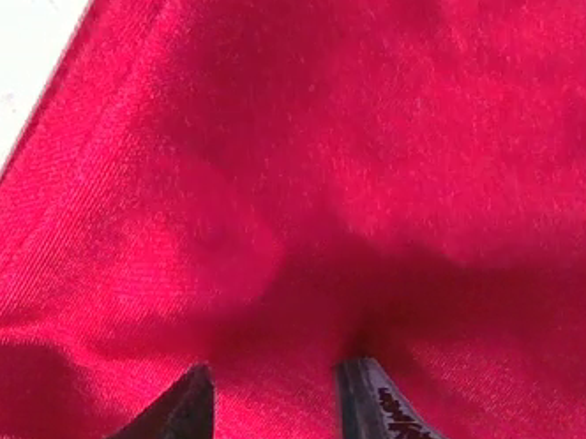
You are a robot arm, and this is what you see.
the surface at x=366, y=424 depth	0.111 m
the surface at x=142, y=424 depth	0.112 m
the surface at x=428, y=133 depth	0.129 m
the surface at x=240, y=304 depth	0.144 m
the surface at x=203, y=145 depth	0.134 m
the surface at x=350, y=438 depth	0.118 m
